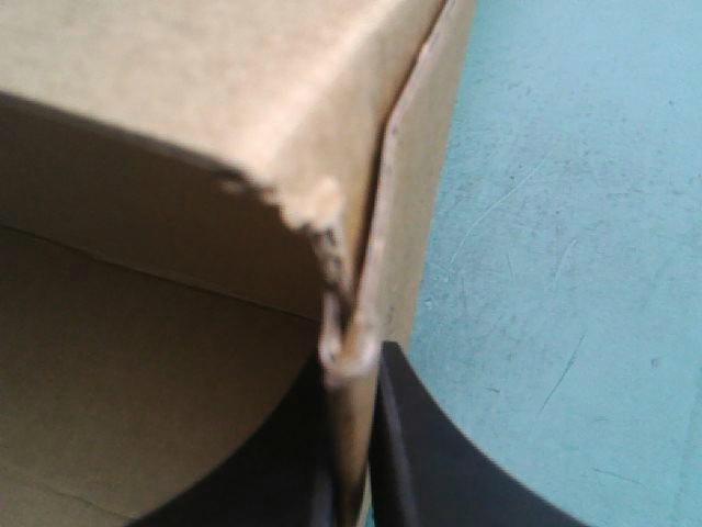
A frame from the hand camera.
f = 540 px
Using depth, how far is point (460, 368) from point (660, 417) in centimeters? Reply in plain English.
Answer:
approx 8.5 centimeters
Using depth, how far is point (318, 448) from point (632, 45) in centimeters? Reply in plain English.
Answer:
approx 37.5 centimeters
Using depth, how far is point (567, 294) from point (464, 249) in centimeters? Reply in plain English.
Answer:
approx 5.3 centimeters
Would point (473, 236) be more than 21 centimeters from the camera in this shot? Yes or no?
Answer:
yes
